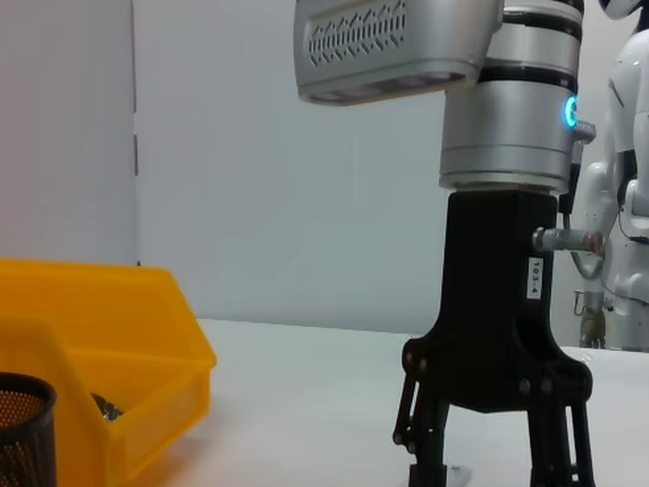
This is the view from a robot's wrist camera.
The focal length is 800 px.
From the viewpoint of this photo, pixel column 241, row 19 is 83.7 cm away.
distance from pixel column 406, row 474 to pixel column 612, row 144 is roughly 171.2 cm
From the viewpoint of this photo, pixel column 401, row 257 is 84.1 cm away.
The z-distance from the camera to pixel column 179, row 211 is 87.8 cm.
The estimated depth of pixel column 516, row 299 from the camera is 31.9 cm.
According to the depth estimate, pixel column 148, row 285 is 53.2 cm from the camera.
